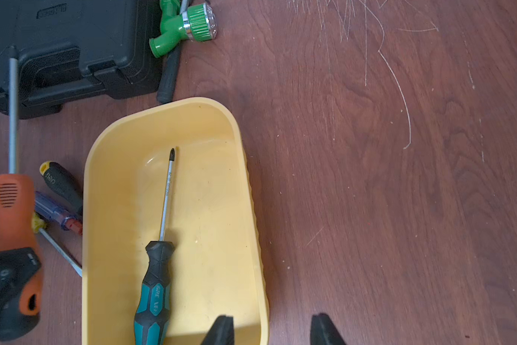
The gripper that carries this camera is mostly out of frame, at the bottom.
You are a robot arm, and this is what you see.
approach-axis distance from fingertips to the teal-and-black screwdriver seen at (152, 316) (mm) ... 105
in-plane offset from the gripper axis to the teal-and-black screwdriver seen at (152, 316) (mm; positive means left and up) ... [+122, -129]
